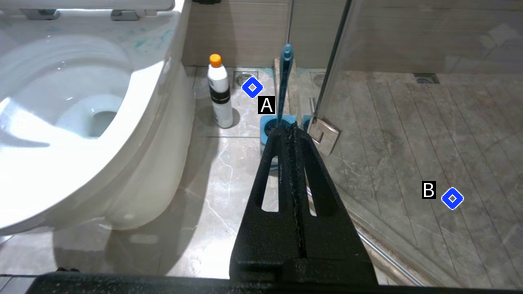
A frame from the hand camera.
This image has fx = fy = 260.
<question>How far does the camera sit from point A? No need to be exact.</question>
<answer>107cm</answer>
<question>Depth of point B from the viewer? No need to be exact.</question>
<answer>46cm</answer>
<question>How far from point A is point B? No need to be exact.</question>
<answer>79cm</answer>
